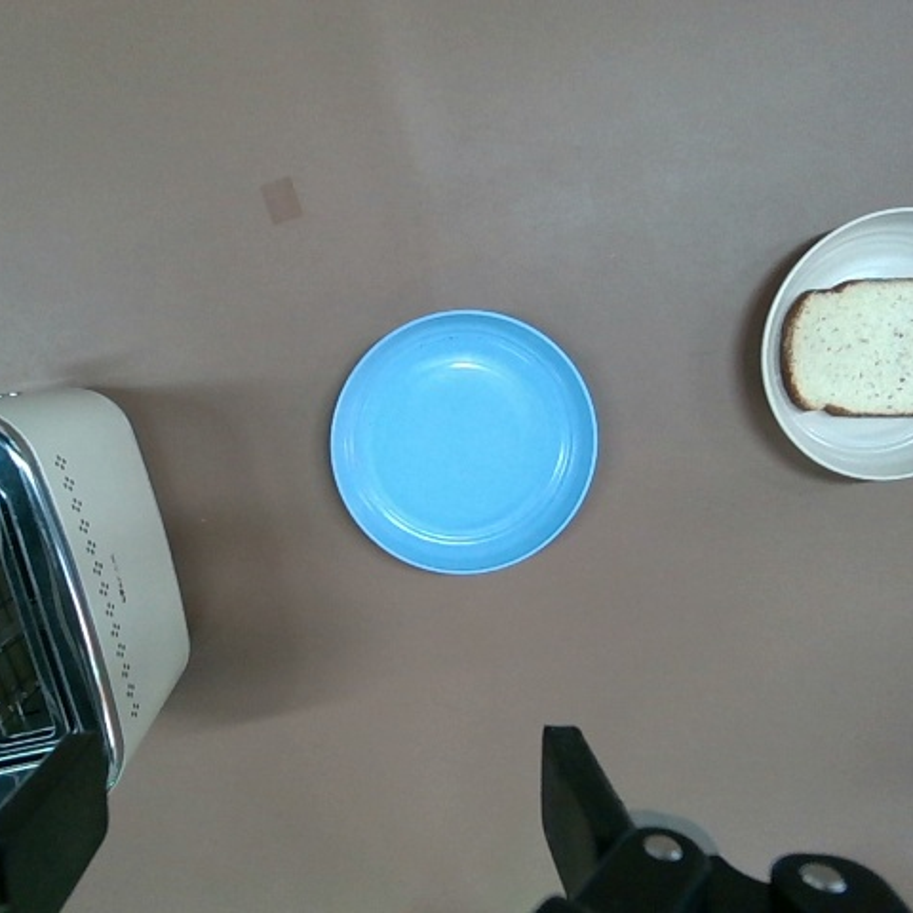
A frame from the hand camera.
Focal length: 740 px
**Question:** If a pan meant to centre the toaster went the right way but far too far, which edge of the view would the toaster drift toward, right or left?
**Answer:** Right.

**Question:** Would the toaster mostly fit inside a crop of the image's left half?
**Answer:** Yes.

